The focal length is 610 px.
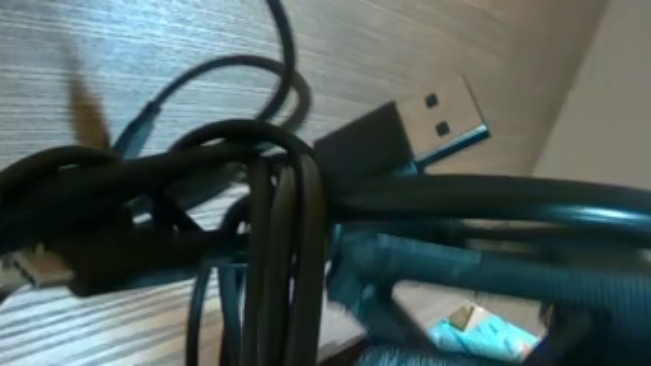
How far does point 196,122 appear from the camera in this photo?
0.999 feet

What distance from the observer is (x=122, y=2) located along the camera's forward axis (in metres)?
0.241

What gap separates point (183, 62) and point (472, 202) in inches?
8.23

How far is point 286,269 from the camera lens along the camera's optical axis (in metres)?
0.091

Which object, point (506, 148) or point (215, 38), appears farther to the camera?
point (506, 148)

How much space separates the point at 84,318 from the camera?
0.976 ft

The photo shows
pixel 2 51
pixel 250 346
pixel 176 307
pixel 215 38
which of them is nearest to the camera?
pixel 250 346

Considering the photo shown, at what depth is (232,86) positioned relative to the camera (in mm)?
315

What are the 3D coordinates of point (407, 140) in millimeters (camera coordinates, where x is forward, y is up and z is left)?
(128, 9, -17)

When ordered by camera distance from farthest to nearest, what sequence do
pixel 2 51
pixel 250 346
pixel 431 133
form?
pixel 2 51 → pixel 431 133 → pixel 250 346

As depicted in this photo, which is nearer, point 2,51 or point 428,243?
point 428,243

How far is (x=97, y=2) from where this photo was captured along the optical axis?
232 mm

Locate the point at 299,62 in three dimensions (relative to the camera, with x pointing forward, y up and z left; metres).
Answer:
(0.353, 0.070, 0.016)

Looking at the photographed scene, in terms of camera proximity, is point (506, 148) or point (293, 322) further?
point (506, 148)

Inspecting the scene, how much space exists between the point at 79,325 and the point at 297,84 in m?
0.181

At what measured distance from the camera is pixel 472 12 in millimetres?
515

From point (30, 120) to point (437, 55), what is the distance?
0.344m

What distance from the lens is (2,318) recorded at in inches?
10.09

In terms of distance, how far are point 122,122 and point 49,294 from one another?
88mm

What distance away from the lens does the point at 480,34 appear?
21.42 inches

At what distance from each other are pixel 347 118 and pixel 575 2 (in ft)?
1.440

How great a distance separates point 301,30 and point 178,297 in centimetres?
17.1

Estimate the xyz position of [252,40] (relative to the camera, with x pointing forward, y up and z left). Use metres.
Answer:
(0.314, 0.074, 0.038)
